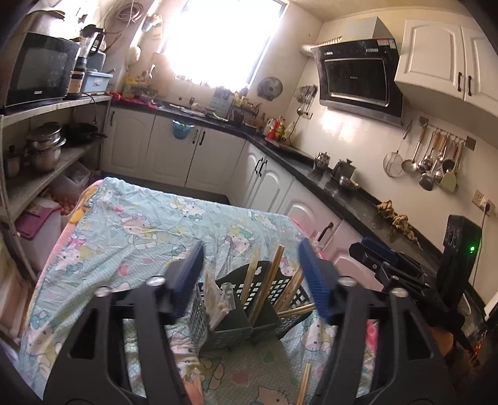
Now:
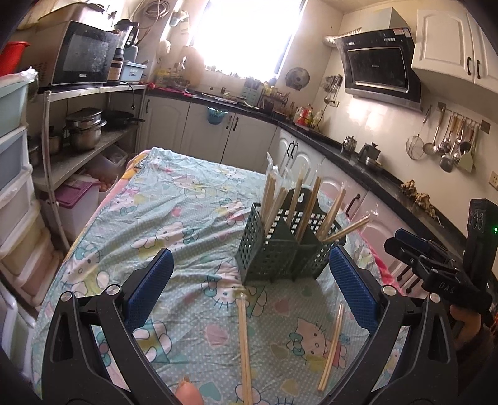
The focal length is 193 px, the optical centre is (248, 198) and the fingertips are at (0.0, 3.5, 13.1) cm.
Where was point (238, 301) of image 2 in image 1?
[193, 377]
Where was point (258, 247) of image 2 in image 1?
[206, 336]
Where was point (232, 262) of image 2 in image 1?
[184, 332]
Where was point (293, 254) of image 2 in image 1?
[249, 333]
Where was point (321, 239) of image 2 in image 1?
[283, 310]
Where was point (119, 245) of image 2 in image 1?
[68, 314]
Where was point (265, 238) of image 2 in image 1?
[211, 331]
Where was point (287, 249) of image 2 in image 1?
[240, 333]
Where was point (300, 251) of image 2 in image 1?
[257, 330]
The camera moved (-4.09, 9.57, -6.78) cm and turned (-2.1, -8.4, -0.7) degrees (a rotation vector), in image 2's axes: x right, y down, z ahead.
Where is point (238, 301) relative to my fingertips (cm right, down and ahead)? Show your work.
Match in image 1: (193, 377)
Lens distortion: too large to triangulate
Estimated depth: about 27.0 cm
Right of the camera: about -1.5 cm
Down from the camera: about 16.2 cm
From the fingertips = (right, down, depth) - fingertips = (-1.5, 16.2, 27.0) - (0.0, 3.5, 13.1) = (-1.5, 12.7, 13.9) cm
If I closed now, would that point be between the fingertips? no
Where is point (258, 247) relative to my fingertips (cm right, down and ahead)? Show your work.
Match in image 1: (206, 336)
Lens distortion: too large to triangulate
Estimated depth: about 26.8 cm
Right of the camera: about 1.4 cm
Down from the camera: about 7.0 cm
From the fingertips = (right, down, depth) - fingertips = (1.4, 7.0, 26.8) - (0.0, 3.5, 13.1) = (1.4, 3.5, 13.7) cm
If I closed now, would that point be between the fingertips? no
